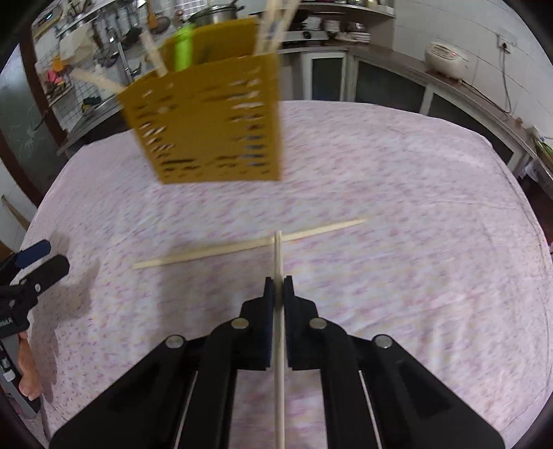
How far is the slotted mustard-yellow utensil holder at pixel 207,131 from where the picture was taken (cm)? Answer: 17.4
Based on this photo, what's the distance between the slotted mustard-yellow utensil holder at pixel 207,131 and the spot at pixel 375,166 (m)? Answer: 0.187
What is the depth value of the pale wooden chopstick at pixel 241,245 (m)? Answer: 0.179
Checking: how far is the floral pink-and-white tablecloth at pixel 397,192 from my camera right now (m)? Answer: 0.201
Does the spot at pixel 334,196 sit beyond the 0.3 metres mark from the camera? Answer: No.
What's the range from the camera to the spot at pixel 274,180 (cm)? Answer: 22.0
